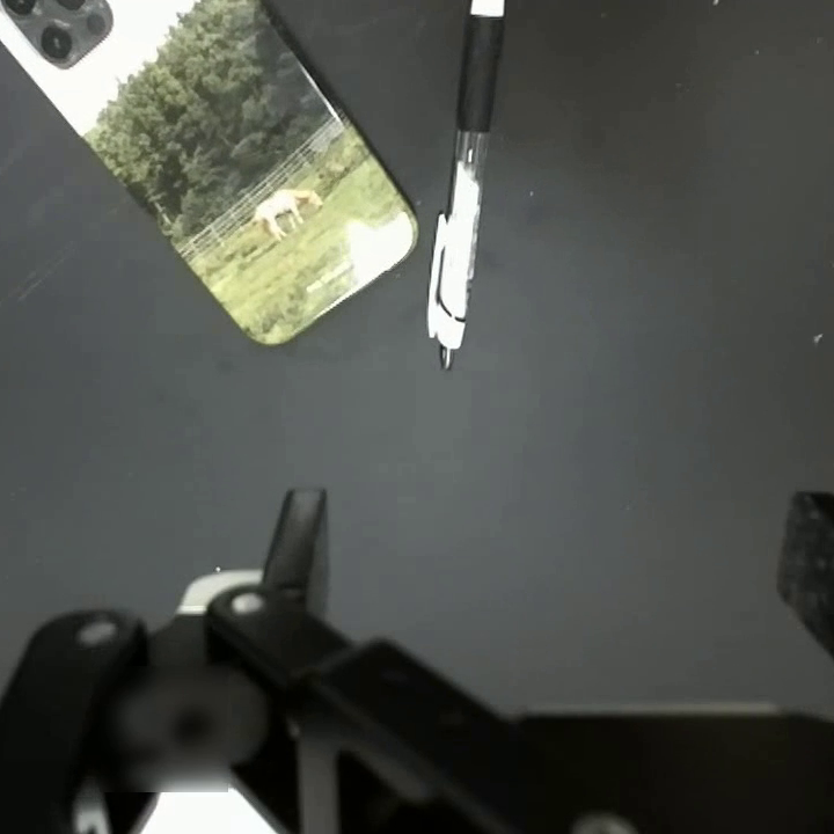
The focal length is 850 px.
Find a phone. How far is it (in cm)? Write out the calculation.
Position in the image: (234, 175)
Edges: (128, 188), (296, 50)
Size in pixels = sqrt((296 - 128)**2 + (188 - 50)**2) = 217 px
Physical size ~ 7.2 cm
Distance = focal length * physical size / size in pixels = 850 * 7.2 / 217 = 28.2 cm
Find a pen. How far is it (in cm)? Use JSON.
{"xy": [463, 213], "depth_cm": 29.6}
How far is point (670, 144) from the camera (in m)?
0.293
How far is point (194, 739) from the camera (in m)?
0.114
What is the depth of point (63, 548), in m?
0.357
